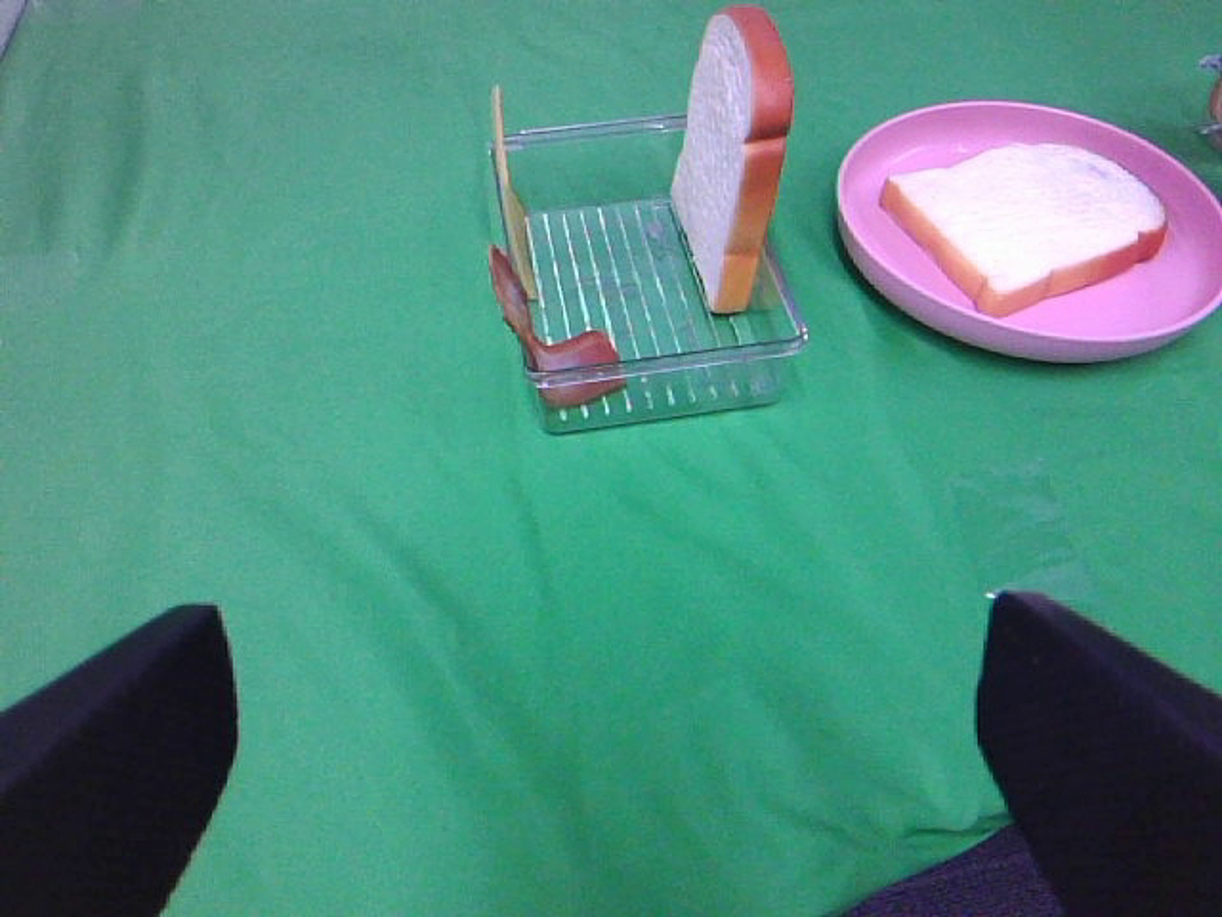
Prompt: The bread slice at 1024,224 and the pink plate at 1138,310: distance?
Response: approx. 3.0 in

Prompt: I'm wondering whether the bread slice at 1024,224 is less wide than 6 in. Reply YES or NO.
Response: YES

